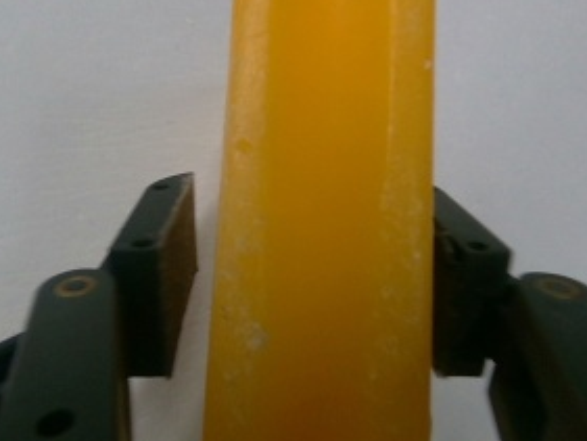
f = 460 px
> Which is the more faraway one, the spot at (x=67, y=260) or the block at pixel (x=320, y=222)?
The spot at (x=67, y=260).
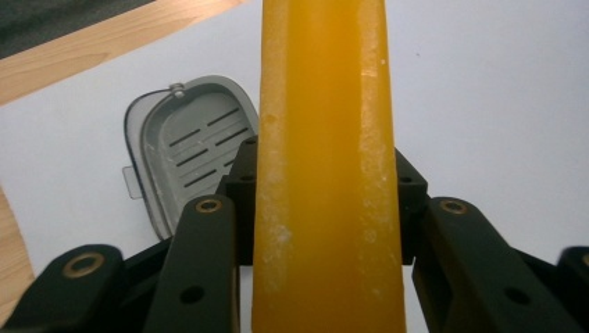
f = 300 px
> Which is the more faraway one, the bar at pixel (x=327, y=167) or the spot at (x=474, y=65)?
The spot at (x=474, y=65).
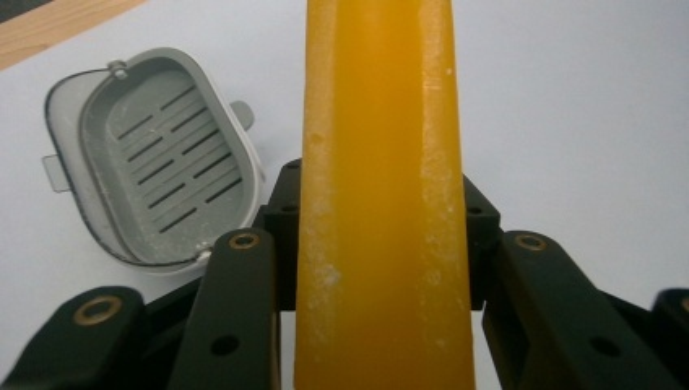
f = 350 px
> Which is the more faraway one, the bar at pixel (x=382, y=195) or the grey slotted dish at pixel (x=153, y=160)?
The grey slotted dish.
